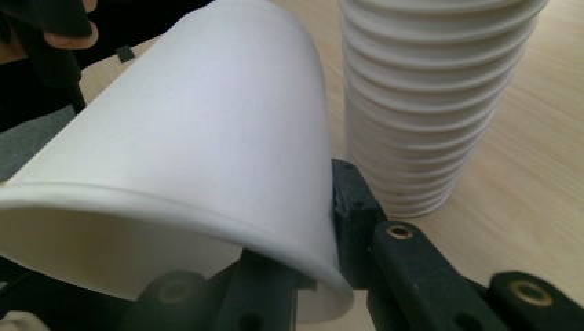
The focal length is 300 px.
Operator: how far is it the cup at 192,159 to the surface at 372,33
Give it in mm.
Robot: 101 mm.
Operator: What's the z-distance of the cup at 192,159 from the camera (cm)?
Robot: 6.5 cm.
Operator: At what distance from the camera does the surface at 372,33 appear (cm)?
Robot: 12.8 cm.
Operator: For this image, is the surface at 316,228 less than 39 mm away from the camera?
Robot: No.
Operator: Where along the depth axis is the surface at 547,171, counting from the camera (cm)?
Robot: 22.8 cm.
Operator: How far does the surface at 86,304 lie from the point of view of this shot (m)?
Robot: 0.217 m.
